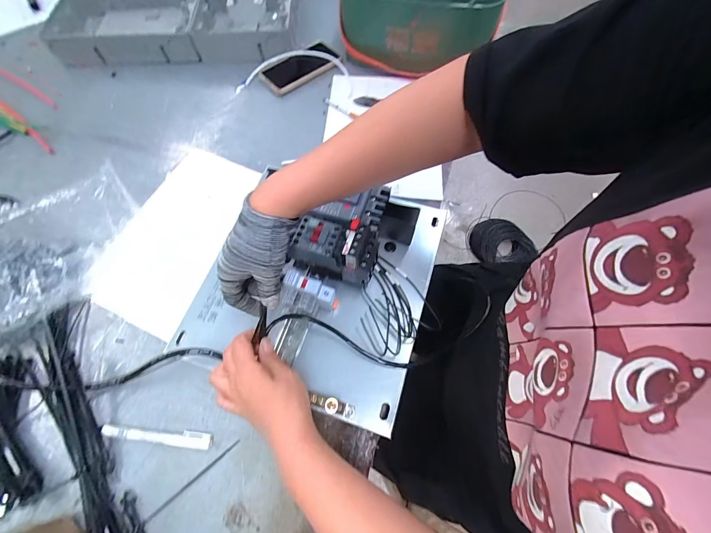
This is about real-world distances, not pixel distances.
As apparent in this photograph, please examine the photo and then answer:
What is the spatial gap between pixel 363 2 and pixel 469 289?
518mm

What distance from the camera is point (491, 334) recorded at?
1.288 ft

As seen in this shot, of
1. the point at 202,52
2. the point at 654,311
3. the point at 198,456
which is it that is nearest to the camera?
the point at 654,311

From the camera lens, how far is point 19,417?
38.5 centimetres

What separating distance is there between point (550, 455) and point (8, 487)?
1.774ft

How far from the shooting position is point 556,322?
211mm

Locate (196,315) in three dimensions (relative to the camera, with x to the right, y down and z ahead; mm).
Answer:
(-218, 67, 424)

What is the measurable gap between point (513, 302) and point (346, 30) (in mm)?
582

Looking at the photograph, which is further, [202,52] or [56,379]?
[202,52]

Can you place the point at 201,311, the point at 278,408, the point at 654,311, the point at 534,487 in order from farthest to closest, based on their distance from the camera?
the point at 201,311 → the point at 278,408 → the point at 534,487 → the point at 654,311

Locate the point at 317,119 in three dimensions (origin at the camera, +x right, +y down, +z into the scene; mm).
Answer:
(-74, -288, 607)

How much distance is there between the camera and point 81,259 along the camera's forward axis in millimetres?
463

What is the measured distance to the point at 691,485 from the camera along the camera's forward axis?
12.4cm

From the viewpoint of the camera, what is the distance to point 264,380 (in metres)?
0.324

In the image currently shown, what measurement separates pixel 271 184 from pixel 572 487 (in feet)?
0.990

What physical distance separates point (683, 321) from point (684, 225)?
0.047 meters

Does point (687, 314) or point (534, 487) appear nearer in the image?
point (687, 314)

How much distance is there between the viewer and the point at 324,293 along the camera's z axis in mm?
389

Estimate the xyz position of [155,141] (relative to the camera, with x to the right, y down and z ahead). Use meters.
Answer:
(-0.361, -0.226, 0.560)

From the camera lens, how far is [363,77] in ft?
2.043

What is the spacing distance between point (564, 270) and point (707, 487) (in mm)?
123

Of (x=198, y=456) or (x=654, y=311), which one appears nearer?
(x=654, y=311)

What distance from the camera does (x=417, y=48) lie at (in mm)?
587
